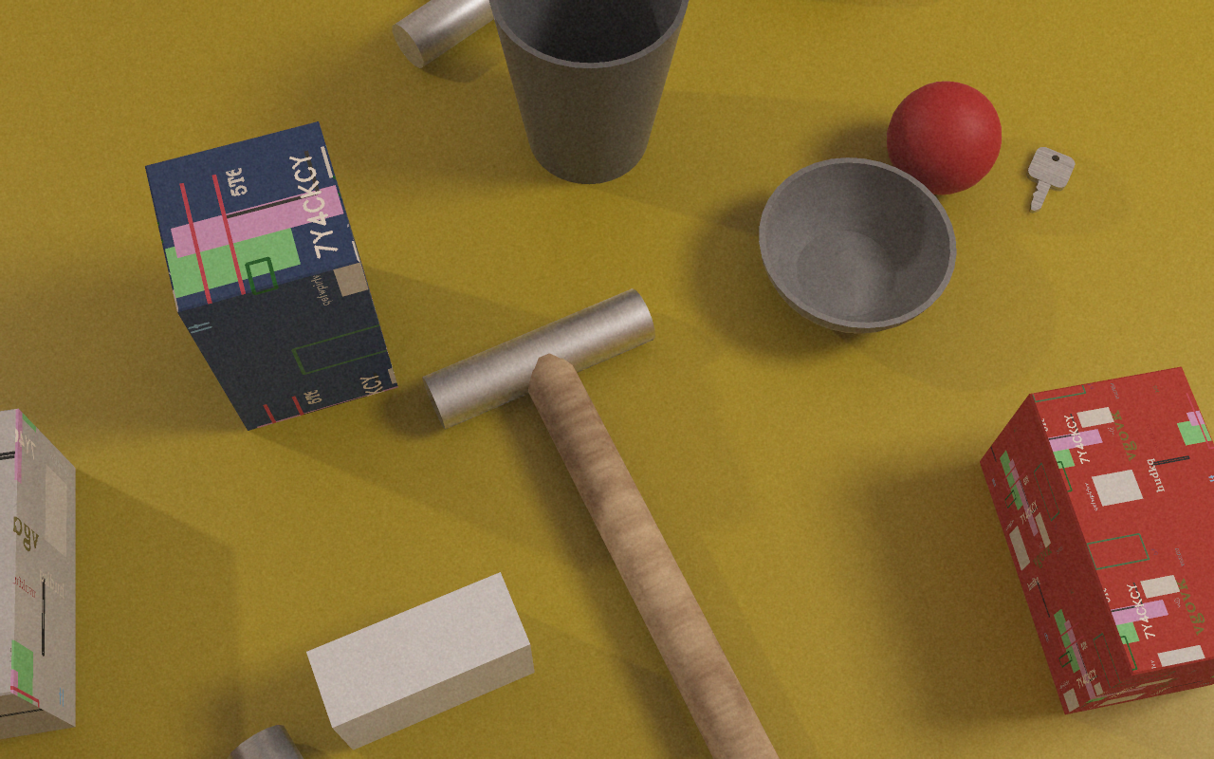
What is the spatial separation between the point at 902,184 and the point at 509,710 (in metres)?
0.316

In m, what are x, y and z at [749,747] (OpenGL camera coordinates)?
(0.059, -0.152, -0.547)

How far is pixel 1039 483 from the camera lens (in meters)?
0.564

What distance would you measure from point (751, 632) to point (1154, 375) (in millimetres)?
205

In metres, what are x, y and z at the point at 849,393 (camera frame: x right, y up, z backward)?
(0.118, -0.007, -0.644)

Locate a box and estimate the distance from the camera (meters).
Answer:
(270, 275), 0.528 meters

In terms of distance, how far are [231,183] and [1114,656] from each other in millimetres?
401

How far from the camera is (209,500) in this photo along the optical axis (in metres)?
0.616

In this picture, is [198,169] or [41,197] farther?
[41,197]

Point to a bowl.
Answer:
(856, 245)

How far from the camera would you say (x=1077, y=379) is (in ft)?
2.128

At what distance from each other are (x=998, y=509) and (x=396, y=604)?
28.0 cm

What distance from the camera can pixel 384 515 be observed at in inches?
24.16

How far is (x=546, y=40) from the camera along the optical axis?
2.222 ft

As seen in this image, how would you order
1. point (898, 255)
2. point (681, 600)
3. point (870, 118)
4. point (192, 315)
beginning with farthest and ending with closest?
point (870, 118)
point (898, 255)
point (681, 600)
point (192, 315)

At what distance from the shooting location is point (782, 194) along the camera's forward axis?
2.143 feet

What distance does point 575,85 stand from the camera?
23.58 inches

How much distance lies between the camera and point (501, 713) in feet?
1.891

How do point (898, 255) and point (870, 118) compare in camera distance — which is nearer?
point (898, 255)
